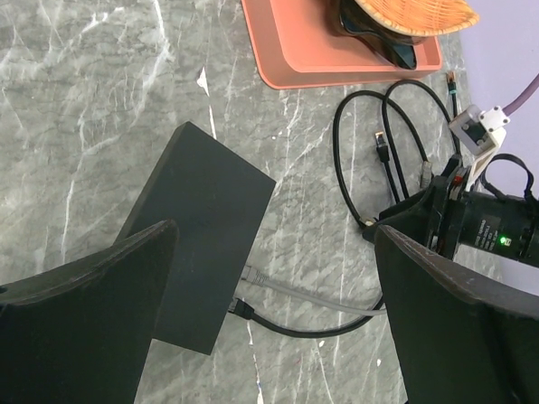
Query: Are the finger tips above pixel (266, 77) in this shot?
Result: No.
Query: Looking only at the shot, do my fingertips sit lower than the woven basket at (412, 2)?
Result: Yes.
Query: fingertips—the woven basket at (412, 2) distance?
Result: Right now, the woven basket at (412, 2) is 16.9 in from the gripper tips.
